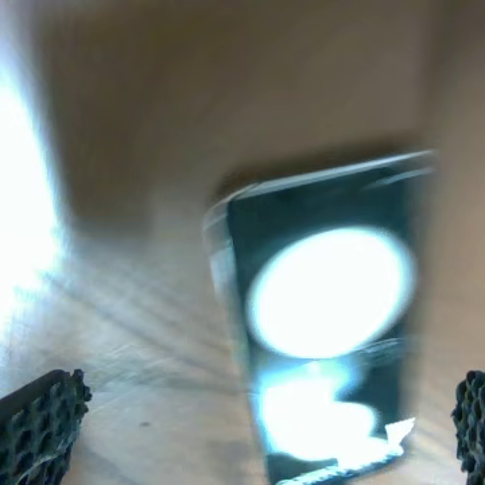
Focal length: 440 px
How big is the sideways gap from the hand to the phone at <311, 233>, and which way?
right by 1.5 centimetres

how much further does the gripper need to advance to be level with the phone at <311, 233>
6.8 centimetres

